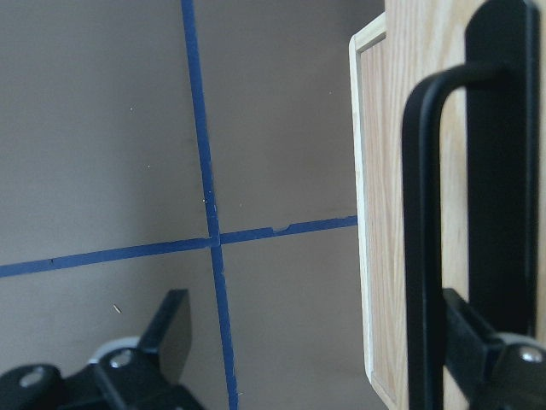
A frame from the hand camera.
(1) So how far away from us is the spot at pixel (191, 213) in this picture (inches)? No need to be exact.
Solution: 14 in
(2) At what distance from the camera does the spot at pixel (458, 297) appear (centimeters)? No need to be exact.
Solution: 14 cm
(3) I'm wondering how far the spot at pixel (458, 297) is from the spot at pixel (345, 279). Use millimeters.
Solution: 253 mm
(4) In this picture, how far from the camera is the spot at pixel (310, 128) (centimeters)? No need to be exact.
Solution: 36 cm
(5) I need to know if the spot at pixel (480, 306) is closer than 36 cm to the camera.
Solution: Yep
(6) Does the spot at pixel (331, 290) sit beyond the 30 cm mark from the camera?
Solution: Yep
